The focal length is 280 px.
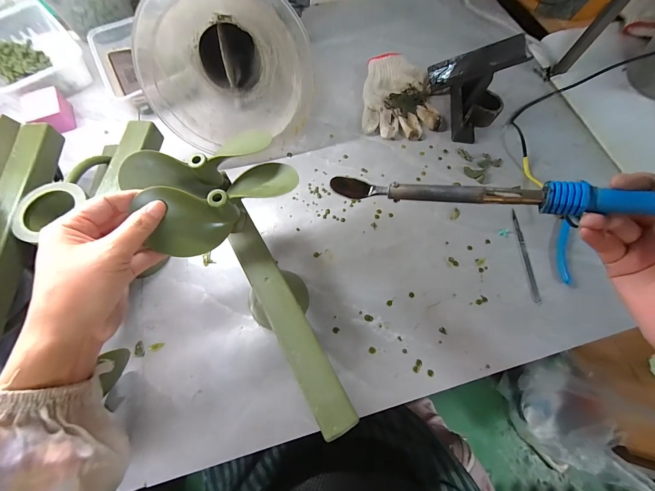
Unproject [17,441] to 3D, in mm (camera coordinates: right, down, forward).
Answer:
(-184, 117, 171)

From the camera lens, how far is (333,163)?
471 millimetres

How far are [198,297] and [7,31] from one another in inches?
26.76

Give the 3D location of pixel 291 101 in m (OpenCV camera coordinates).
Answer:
(-0.054, -0.218, 0.431)

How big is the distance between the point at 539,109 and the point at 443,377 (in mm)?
523

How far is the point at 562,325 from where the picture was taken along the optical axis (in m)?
0.361

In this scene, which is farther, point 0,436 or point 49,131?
point 49,131

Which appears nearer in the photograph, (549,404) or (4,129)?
(4,129)

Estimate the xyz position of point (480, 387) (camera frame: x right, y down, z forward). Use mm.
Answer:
(513, 476, 952)

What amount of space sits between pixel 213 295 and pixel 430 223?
32.7 centimetres

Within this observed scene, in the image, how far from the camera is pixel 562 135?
1.659ft

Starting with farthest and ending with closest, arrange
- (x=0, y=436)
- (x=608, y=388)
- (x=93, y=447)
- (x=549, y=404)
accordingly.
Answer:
(x=549, y=404) → (x=608, y=388) → (x=93, y=447) → (x=0, y=436)

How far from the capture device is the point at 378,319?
36.9 centimetres

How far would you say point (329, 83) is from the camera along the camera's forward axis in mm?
554

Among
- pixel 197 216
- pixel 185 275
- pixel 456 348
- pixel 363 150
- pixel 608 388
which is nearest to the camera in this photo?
pixel 197 216

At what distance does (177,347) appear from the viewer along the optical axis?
357 mm

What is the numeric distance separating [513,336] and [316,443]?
32.1cm

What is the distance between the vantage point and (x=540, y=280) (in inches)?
15.47

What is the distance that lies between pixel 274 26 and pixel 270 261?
1.020 feet

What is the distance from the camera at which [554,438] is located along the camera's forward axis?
29.59 inches

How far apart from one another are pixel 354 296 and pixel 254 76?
1.412 feet

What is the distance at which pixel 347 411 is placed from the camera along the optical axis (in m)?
0.248

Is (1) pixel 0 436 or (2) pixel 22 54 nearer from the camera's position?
(1) pixel 0 436
